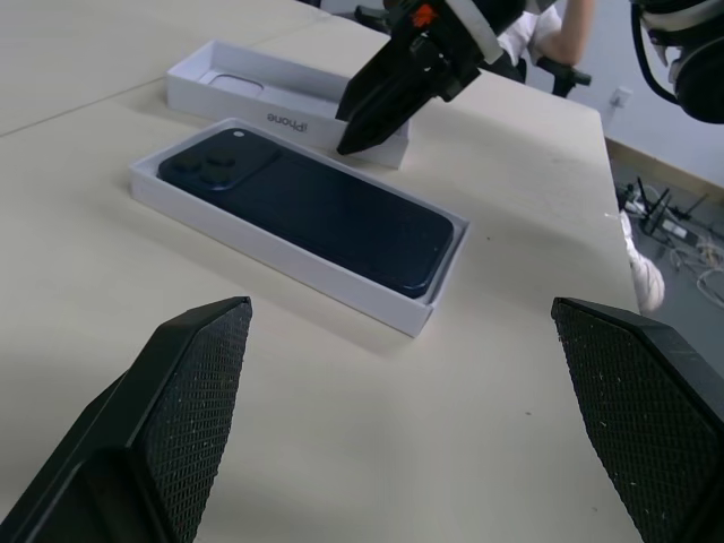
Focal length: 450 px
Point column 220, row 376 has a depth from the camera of 8 centimetres.
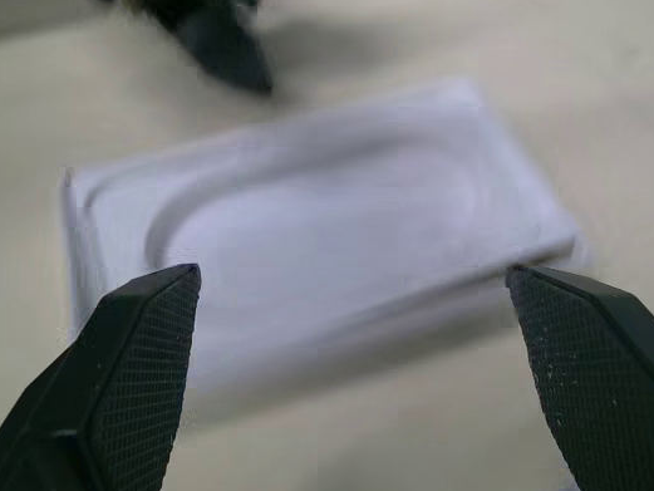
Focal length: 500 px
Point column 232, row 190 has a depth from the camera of 21 centimetres.
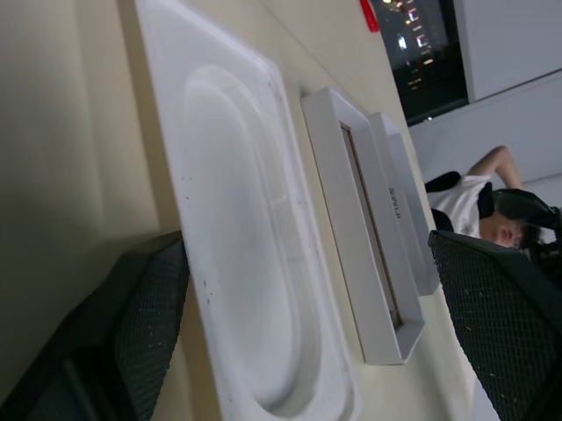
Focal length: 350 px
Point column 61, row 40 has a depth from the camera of 9 centimetres.
